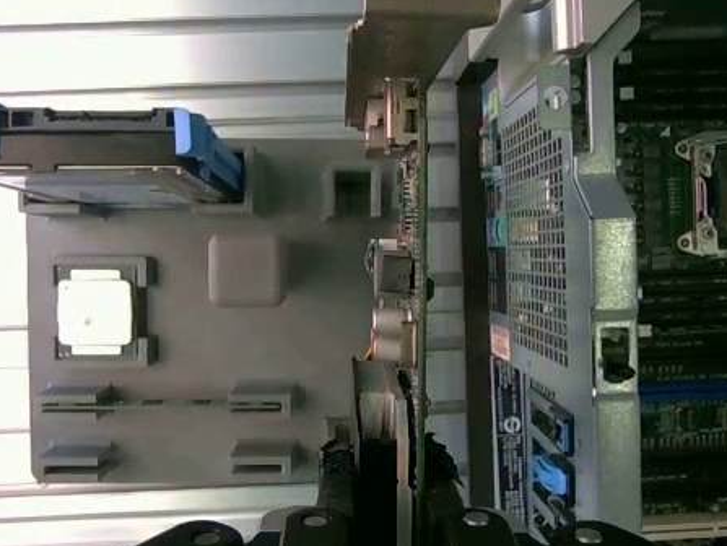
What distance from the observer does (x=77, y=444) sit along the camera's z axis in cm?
38.2

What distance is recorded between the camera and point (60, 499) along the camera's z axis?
39.0 cm

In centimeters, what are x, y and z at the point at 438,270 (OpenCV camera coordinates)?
(4.6, -0.2, 39.5)

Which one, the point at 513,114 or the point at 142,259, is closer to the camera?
the point at 513,114

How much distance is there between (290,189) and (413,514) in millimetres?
278

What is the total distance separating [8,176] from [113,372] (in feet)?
0.557

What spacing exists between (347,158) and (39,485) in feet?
0.905

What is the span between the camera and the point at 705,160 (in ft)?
1.235

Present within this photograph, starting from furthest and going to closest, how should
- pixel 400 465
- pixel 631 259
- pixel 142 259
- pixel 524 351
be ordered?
pixel 142 259
pixel 524 351
pixel 631 259
pixel 400 465

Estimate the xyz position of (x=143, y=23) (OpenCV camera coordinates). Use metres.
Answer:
(-0.133, -0.152, 0.386)

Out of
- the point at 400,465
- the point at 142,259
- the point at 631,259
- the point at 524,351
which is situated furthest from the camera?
the point at 142,259

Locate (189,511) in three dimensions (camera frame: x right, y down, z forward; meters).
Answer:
(-0.108, 0.147, 0.392)

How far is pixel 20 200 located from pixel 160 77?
111mm

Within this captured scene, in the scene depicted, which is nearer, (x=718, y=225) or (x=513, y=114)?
(x=513, y=114)

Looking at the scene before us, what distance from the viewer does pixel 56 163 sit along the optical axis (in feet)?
0.762

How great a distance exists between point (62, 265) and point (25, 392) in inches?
3.39

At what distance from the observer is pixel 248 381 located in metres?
0.387

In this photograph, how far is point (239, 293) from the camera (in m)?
0.246

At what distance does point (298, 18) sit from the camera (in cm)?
38.8

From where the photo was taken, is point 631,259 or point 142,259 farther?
point 142,259

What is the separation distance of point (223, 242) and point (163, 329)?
0.159m

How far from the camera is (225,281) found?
24.5 centimetres

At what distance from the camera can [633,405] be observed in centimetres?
22.9
